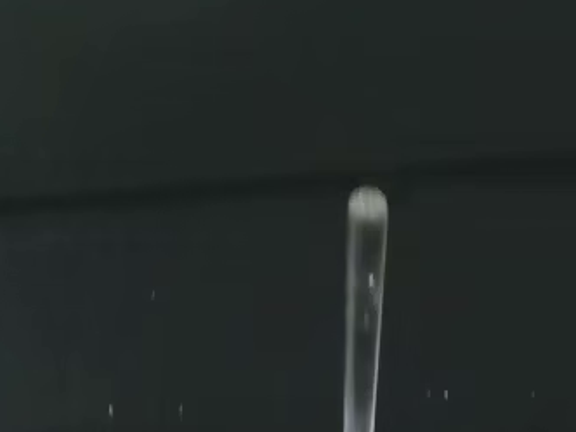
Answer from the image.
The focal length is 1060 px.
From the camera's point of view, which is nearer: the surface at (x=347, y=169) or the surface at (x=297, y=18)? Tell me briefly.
That's the surface at (x=347, y=169).
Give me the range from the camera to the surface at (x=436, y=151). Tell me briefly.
Approximately 57.0 cm.
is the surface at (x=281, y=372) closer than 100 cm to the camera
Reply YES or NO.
YES
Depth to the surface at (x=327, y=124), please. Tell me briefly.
Depth: 59.7 cm.
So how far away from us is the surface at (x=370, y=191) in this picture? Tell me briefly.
Looks like 55.5 cm.
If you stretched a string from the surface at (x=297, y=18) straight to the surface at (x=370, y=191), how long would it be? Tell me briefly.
Roughly 16.4 cm.
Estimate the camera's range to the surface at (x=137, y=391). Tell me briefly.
Close to 48.3 cm.
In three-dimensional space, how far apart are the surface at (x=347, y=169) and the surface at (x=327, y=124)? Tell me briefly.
About 4.0 cm.
